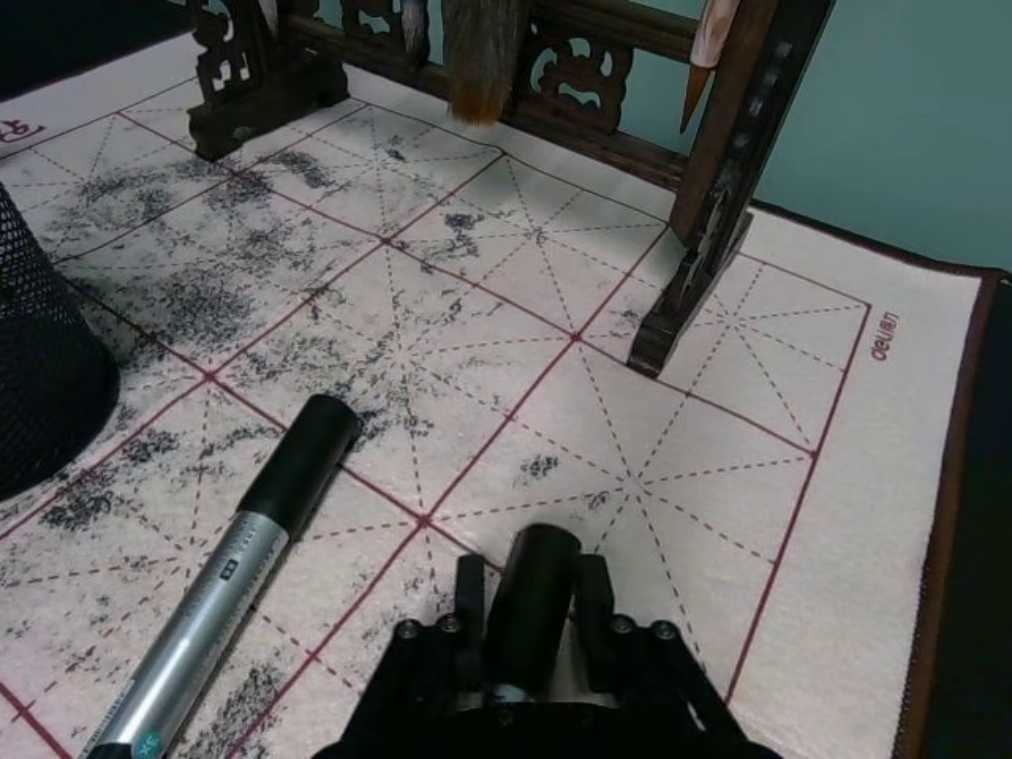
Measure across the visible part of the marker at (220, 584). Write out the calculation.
Real span ≈ 1.6 cm
Edges: (201, 572), (250, 603)
Apparent span = √((250 − 201)² + (603 − 572)²) = 58 px
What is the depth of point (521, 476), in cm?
20.9
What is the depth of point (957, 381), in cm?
25.0
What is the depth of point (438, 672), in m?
0.130
